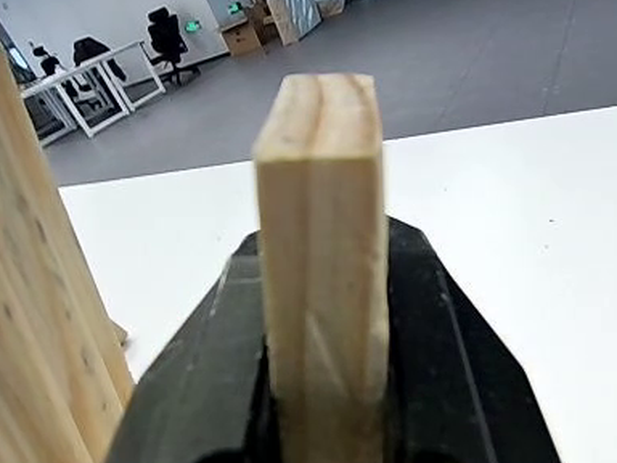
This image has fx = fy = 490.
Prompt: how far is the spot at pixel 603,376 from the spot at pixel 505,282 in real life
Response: approx. 6.4 centimeters

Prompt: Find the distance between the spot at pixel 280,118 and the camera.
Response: approx. 6.5 centimeters

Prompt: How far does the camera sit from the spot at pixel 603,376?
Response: approx. 18.0 centimeters

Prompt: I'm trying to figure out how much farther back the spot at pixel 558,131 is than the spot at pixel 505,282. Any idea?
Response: approx. 8.6 centimeters

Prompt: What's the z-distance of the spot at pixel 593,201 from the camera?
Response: approx. 25.6 centimeters

